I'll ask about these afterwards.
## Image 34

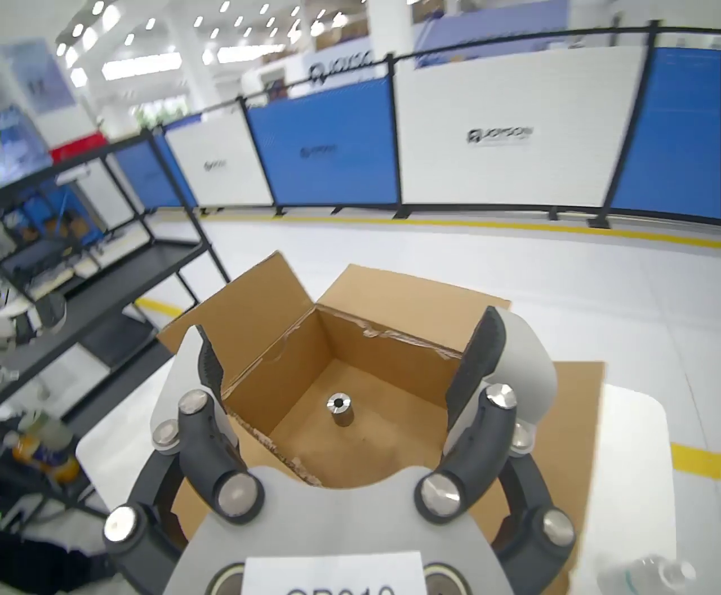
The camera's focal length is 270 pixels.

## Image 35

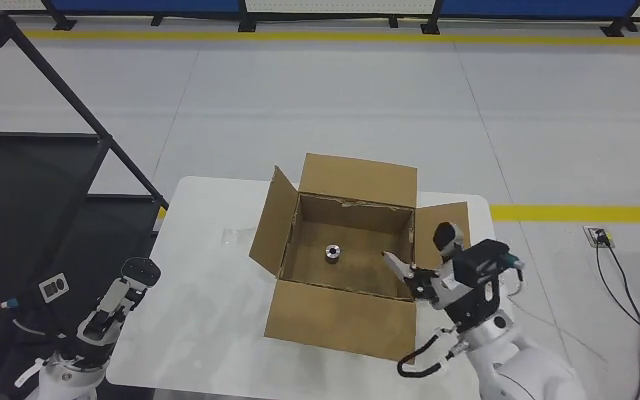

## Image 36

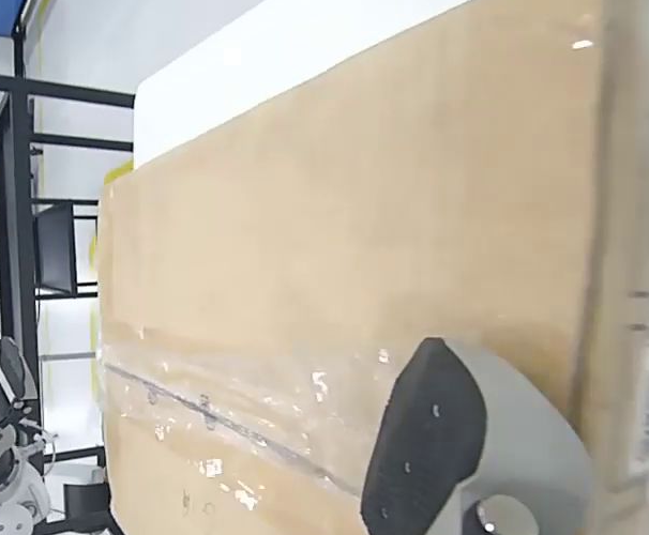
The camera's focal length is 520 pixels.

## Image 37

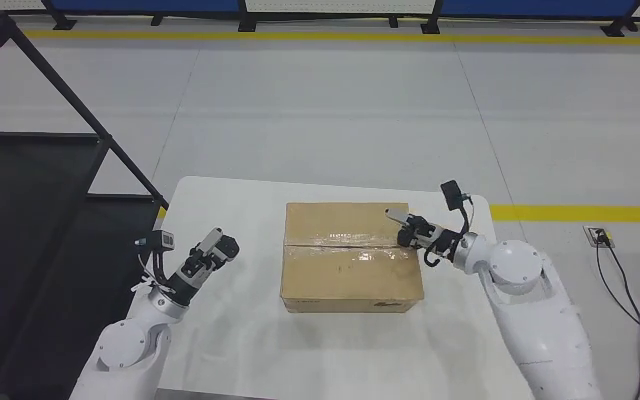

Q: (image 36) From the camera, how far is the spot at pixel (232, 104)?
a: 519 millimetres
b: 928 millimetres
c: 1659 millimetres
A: a
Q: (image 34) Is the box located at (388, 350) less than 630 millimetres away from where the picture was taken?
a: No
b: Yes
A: b
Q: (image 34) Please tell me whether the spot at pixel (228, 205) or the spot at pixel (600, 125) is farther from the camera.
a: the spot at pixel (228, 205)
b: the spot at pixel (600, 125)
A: a
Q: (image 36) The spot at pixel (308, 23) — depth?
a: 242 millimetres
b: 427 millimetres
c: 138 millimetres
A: b
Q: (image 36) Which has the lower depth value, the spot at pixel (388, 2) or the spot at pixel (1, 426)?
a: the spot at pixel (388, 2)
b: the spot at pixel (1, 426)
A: a
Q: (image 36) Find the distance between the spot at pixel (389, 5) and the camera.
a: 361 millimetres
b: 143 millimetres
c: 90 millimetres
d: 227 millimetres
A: a
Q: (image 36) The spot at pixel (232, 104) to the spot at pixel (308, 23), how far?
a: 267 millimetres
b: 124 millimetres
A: b
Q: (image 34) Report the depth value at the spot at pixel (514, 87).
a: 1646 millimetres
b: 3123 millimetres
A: a
